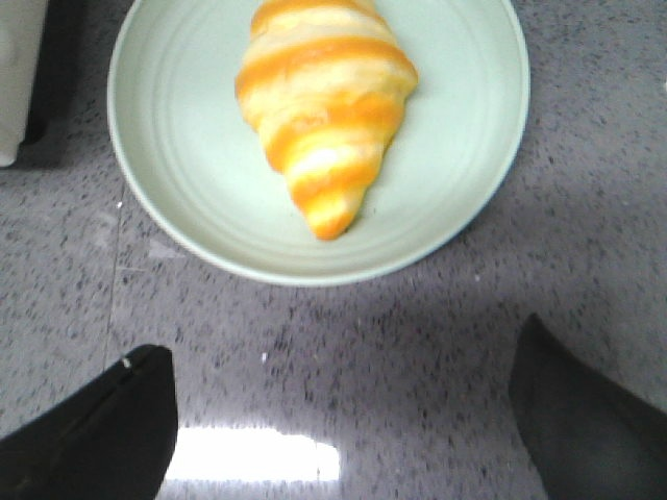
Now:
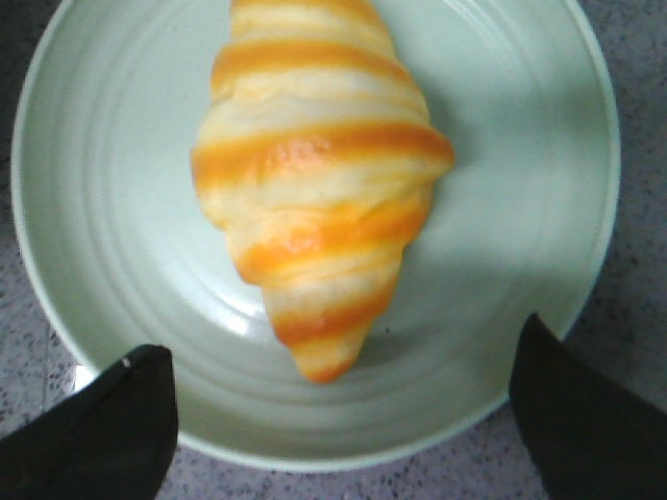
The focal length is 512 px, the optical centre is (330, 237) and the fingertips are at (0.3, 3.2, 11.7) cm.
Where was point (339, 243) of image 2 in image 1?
[341, 120]
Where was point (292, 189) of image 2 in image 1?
[308, 80]
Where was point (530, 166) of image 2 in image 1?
[473, 94]
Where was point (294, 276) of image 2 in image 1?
[309, 146]
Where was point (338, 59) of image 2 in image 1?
[338, 2]
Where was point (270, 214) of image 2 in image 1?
[293, 101]
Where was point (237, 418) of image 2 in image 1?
[267, 264]
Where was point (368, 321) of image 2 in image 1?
[361, 186]
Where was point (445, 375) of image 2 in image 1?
[412, 236]
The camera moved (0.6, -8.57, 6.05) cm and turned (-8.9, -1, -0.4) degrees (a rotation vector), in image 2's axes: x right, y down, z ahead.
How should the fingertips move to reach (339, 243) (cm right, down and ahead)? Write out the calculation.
In image 1: (341, 120)
Lens distortion: small
With the camera's turn undone = (341, 120) rotated by (8.9, 1, 0.4) degrees = (352, 33)
Parallax in y = 33 - 243 = -210 px
Pixels from centre = 33 - 237 = -204 px
Depth = (focal length * move down - pixels from centre * move ahead) / parallax = (512 * (-8.57) - (-204) * 6.05) / (-210) = (-4387.84 - (-1234.2)) / (-210) = -3153.64 / (-210) = 15.0 cm
Right of the camera = (x - centre x) * depth / focal length = (339 - 330) * 15.0 / 512 = 0.3 cm
Down from the camera = (y - centre y) * depth / focal length = (243 - 237) * 15.0 / 512 = 0.2 cm
Offset = (right, down, depth) - fingertips = (0.3, 0.2, 15.0) - (0.3, 3.2, 11.7) = (0.0, -3.0, 3.3) cm
Between the fingers? no
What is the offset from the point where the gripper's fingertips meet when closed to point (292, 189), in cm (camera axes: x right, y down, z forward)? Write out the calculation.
In image 1: (308, 80)
Lens distortion: small
With the camera's turn undone = (308, 80) rotated by (8.9, 1, 0.4) degrees = (317, -12)
Parallax in y = -12 - 189 = -201 px
Pixels from centre = -12 - 237 = -249 px
Depth = (focal length * move down - pixels from centre * move ahead) / parallax = (512 * (-8.57) - (-249) * 6.05) / (-201) = (-4387.84 - (-1506.45)) / (-201) = -2881.39 / (-201) = 14.3 cm
Right of the camera = (x - centre x) * depth / focal length = (292 - 330) * 14.3 / 512 = -1.1 cm
Down from the camera = (y - centre y) * depth / focal length = (189 - 237) * 14.3 / 512 = -1.3 cm
Offset = (right, down, depth) - fingertips = (-1.1, -1.3, 14.3) - (0.3, 3.2, 11.7) = (-1.4, -4.5, 2.6) cm
Between the fingers? no
